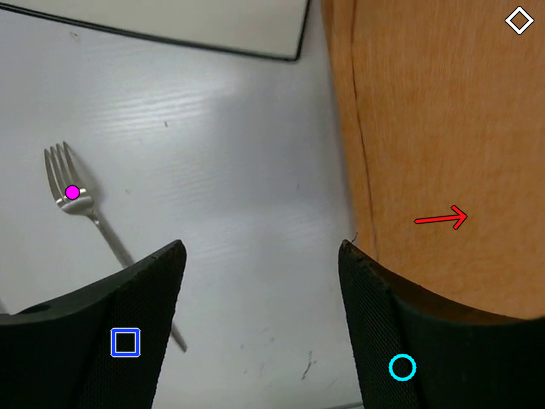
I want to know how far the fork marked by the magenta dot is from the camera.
263 mm

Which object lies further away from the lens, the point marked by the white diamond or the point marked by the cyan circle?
the point marked by the white diamond

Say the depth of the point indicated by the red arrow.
288 mm

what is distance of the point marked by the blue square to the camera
92 mm

